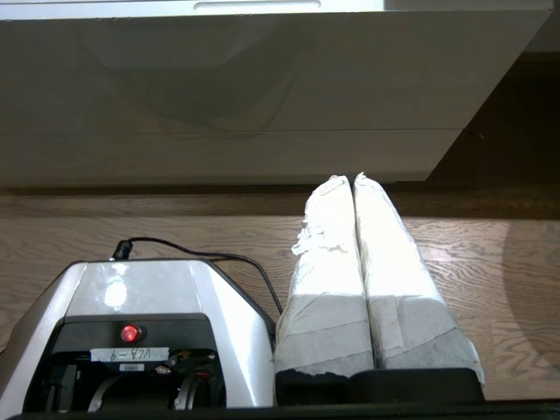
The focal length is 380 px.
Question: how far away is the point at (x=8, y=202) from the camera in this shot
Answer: 104.2 cm

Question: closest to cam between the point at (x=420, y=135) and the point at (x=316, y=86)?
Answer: the point at (x=316, y=86)

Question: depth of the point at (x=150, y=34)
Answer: 39.0 cm

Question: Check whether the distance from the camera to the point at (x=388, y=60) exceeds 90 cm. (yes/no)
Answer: no

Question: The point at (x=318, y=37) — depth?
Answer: 37.9 cm

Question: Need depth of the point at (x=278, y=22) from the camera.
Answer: 36.2 cm

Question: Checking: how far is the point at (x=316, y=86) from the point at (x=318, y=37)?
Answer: 9.3 cm

